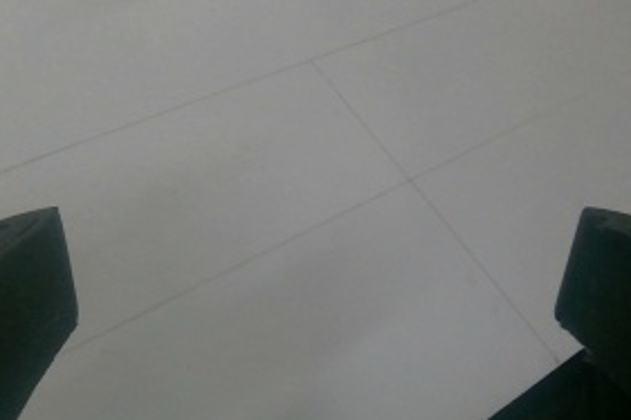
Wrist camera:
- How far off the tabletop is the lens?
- roughly 0.192 m
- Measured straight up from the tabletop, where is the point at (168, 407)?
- roughly 0.000 m
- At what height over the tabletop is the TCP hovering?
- roughly 0.098 m
